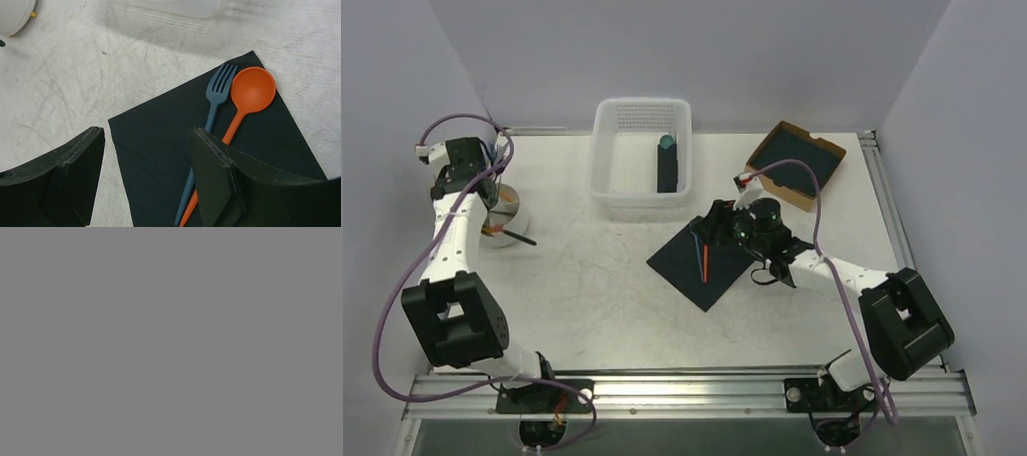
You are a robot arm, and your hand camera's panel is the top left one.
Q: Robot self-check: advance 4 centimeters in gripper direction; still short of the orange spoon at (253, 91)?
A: Yes
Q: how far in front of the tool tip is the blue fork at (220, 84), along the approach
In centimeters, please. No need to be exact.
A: 9
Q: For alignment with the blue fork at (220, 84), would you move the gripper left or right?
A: right
